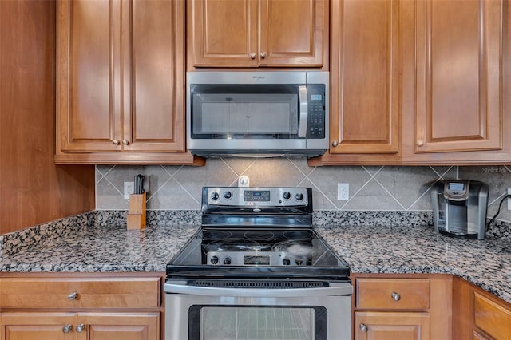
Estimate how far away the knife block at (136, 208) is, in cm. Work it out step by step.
Edges: (136, 193), (136, 230)
True span ≈ 22.2 cm
Apparent span = 230 - 193 = 37 px
Focal length ≈ 270 px
Depth = focal length * true span / apparent span = 270 * 22.2 / 37 = 162.0 cm
